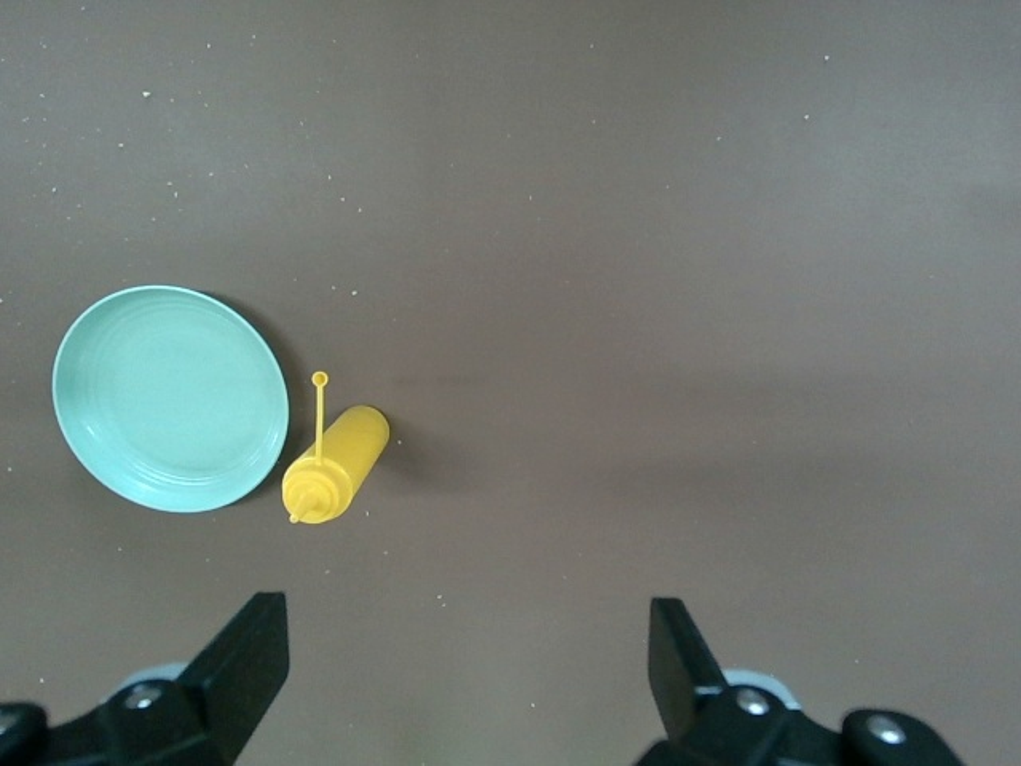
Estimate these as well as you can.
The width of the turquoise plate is twenty centimetres.
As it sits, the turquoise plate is two centimetres tall.
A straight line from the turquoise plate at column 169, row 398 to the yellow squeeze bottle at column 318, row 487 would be twenty-three centimetres long.
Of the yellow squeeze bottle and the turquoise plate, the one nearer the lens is the yellow squeeze bottle.
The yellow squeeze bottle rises sixteen centimetres from the tabletop.
